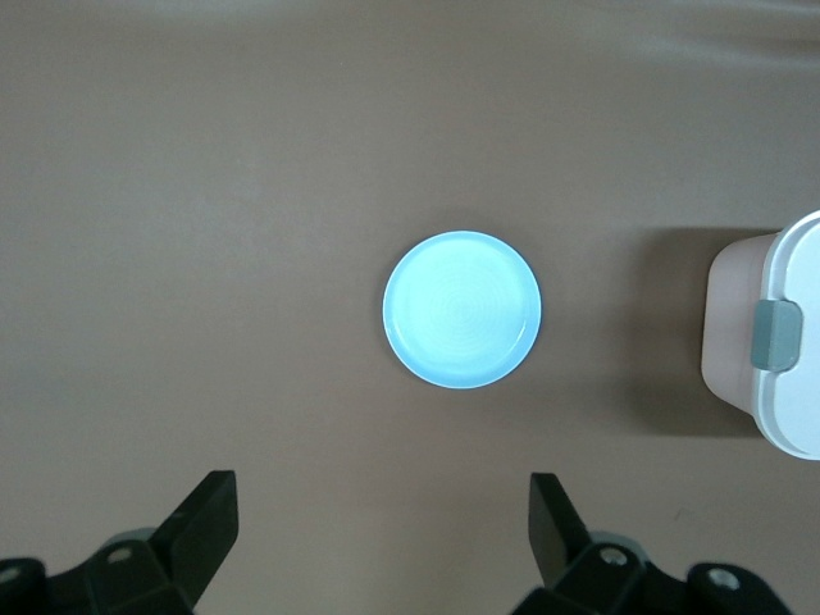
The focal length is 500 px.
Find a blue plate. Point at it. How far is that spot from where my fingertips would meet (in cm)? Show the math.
Where the fingertips would meet: at (382, 500), depth ~ 16.4 cm
Blue plate: at (463, 310), depth ~ 59.9 cm
Forward = object depth - fingertip depth = 59.9 - 16.4 = 43.5 cm
Right of the fingertips ~ 6.9 cm
Down from the fingertips ~ -6.5 cm
Distance = sqrt(forward**2 + right**2 + down**2) = sqrt(43.5**2 + 6.9**2 + (-6.5)**2) = 44.5 cm
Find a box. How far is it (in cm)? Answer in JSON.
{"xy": [768, 344], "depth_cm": 45.3}
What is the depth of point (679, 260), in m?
0.602
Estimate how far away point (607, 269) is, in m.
0.602
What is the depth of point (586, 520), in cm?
63.2
